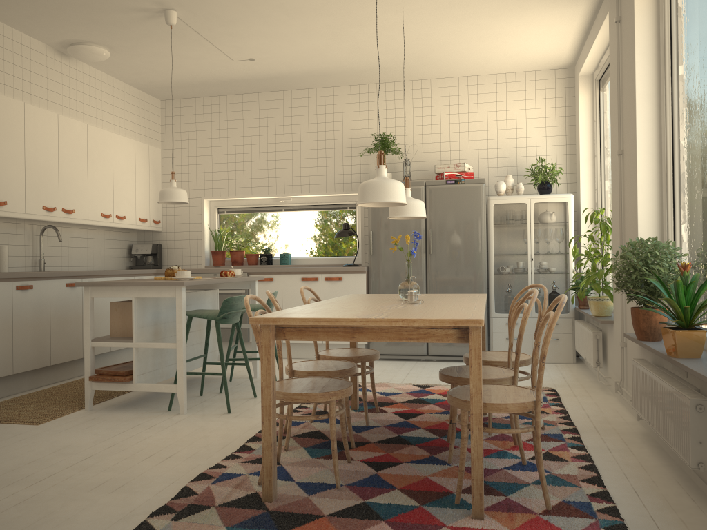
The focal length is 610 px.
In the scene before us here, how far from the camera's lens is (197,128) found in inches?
277

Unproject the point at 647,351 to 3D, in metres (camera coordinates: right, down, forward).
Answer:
(1.65, 0.51, 3.44)

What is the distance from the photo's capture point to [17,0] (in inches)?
174

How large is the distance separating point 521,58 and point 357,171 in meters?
1.99

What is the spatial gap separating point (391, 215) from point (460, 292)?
255cm

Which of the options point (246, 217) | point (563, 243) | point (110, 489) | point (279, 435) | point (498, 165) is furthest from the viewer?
point (246, 217)

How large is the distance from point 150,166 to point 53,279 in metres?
2.24

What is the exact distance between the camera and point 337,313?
2511mm

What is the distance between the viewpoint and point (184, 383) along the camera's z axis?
3.96 m

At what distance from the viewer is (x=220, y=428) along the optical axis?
3.61m

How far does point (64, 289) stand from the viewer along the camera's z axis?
16.9 feet

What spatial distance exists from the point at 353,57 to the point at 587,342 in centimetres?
329

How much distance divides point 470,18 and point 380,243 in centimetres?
221

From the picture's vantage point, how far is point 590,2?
459cm

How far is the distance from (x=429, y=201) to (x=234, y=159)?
2.37 meters

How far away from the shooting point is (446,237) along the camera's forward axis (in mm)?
5894

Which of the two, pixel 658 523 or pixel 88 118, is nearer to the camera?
pixel 658 523

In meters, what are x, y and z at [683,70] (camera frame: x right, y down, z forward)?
(1.77, -1.02, 3.28)

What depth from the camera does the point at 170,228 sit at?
280 inches

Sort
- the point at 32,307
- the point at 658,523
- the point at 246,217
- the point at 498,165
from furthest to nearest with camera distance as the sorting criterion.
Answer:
1. the point at 246,217
2. the point at 498,165
3. the point at 32,307
4. the point at 658,523

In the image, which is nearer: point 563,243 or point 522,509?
point 522,509

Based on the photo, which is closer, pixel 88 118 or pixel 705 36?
pixel 705 36

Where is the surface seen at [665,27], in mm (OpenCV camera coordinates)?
(1791, -1340, 3517)
